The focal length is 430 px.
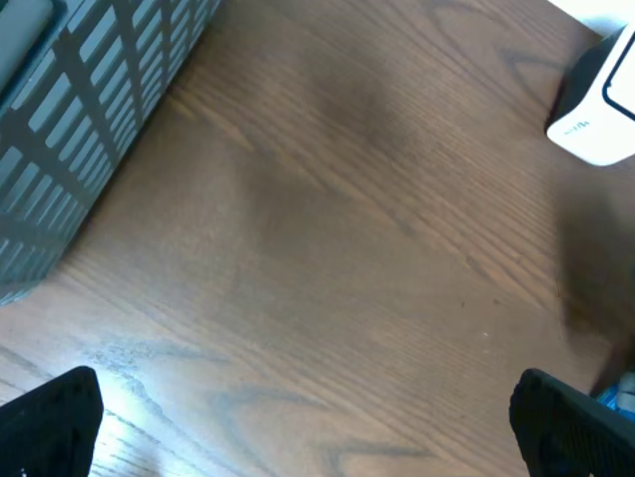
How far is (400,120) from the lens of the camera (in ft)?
1.501

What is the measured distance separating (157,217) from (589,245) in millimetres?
464

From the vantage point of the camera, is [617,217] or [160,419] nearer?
[160,419]

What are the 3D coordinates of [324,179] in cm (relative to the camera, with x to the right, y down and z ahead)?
(0.6, -5.8, 42.8)

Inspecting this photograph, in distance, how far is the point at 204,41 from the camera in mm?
417

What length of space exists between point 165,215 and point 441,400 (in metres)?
0.318

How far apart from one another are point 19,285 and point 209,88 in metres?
0.240

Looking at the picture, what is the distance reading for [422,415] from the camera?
420mm

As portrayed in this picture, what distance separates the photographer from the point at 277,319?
0.398 m

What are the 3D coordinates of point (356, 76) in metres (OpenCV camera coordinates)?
(0.040, -0.169, 0.452)

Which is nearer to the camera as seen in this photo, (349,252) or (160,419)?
(160,419)

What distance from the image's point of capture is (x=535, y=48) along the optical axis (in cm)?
51.4

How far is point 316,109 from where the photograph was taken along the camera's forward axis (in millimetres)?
436

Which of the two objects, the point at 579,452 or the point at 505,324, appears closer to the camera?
the point at 579,452

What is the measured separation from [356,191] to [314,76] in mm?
125

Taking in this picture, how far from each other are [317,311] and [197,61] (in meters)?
0.265

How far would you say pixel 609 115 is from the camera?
0.445 meters

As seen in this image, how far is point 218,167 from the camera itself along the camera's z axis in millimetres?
404

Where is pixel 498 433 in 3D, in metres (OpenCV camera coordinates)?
(0.181, 0.196, 0.437)

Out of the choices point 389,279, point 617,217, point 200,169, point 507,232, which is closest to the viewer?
point 200,169

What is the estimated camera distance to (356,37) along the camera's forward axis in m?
0.458

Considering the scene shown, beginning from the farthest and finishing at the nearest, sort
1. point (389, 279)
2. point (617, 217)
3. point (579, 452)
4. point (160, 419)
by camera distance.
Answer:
point (617, 217) → point (389, 279) → point (160, 419) → point (579, 452)

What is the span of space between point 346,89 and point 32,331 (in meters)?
0.366
